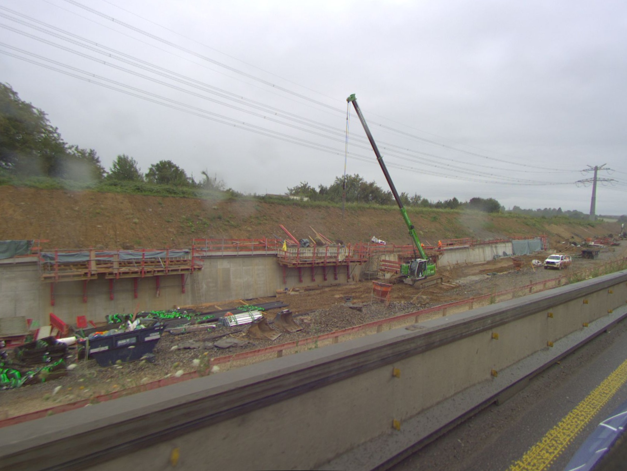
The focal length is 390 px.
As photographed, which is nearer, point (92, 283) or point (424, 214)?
point (92, 283)

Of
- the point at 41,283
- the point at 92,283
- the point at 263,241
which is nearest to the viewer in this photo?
the point at 41,283

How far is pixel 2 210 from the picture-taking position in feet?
101

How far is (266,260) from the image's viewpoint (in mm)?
38273

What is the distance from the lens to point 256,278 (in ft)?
122

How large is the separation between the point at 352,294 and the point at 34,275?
2375 centimetres

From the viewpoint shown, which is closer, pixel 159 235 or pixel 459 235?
pixel 159 235

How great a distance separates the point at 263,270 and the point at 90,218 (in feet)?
53.4

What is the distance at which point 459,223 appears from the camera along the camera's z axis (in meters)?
76.6

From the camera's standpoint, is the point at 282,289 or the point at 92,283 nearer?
the point at 92,283

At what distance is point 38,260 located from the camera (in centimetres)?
2582

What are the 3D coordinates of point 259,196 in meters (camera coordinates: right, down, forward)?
(-7.22, -5.08, 51.97)

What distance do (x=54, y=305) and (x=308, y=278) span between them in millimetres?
22959

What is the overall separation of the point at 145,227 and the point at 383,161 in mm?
22917

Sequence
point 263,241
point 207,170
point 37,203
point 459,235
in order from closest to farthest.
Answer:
point 37,203 < point 263,241 < point 207,170 < point 459,235

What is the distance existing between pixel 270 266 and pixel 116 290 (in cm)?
1431

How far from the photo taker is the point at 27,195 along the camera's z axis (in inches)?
1323

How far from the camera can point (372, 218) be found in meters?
60.4

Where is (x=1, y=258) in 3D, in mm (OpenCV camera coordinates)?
(-20287, 1465, 24664)

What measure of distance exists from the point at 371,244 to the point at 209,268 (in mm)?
21224

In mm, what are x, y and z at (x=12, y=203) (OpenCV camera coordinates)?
(-25335, -2562, 31924)

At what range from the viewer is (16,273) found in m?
25.4

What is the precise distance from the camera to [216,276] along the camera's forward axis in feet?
113
